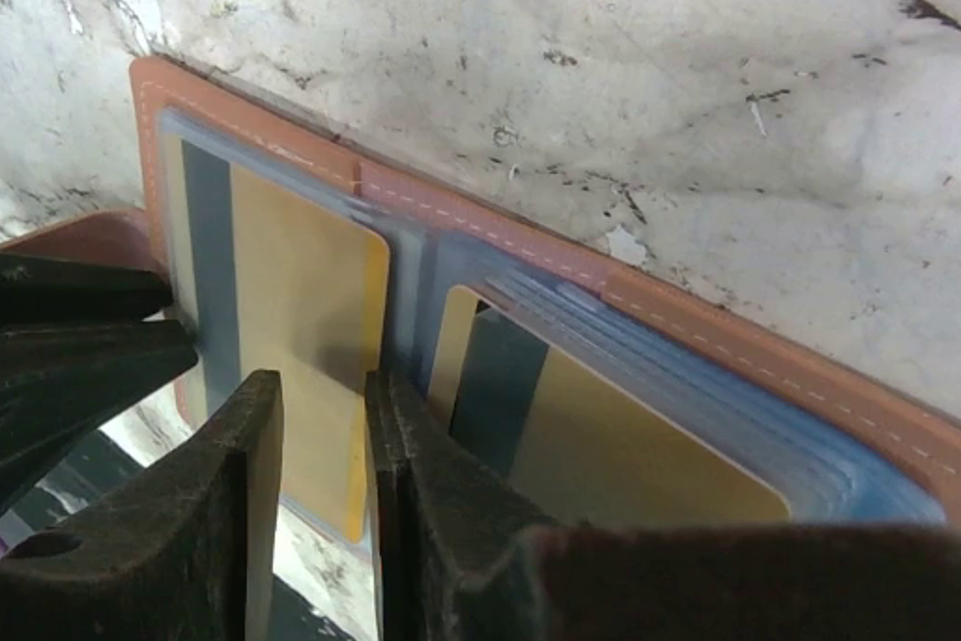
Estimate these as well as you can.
Operator: What's the distance from the claw tips to the card at (597, 458)? Use a full sentence.
Robot: Measured from the fingertips, the card at (597, 458) is 2.0 inches away.
